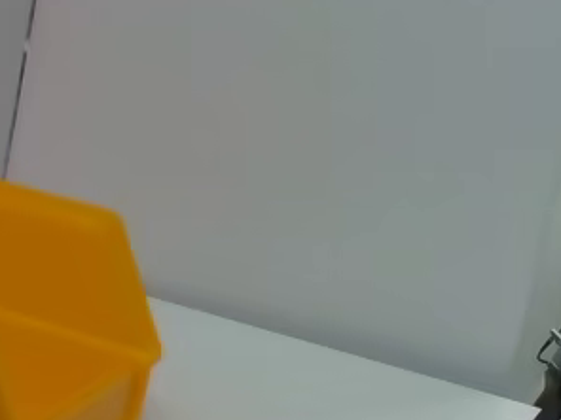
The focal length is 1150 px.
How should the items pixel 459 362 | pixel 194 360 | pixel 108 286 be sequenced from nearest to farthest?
pixel 108 286 < pixel 194 360 < pixel 459 362

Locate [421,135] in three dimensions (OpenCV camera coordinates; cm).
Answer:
(9.9, -5.3, 80.8)

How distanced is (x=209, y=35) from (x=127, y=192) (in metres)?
0.13

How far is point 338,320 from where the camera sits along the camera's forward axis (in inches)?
33.20

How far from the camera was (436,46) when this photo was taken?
2.613 feet

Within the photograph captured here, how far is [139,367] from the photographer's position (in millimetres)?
526

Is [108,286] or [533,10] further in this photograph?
[533,10]

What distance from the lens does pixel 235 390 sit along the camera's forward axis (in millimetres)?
693

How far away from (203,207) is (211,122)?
64 millimetres

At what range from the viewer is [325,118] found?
0.82 meters

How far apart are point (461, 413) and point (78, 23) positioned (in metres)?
0.39

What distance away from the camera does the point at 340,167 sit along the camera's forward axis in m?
0.82

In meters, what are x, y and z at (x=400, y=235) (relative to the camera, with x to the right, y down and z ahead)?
(0.086, 0.018, 0.823)

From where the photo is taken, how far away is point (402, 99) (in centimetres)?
80.7

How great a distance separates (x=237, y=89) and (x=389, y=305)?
19.1 cm

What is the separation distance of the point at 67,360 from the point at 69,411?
87 millimetres

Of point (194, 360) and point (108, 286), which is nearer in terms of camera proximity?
point (108, 286)

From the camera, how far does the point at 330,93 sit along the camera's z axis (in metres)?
0.82

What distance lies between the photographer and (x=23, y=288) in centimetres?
55.1

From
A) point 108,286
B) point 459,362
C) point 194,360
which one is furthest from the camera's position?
point 459,362

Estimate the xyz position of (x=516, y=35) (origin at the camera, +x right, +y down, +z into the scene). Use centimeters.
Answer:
(16.0, -11.9, 78.4)

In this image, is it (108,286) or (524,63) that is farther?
(524,63)

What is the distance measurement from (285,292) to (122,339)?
1.032 ft
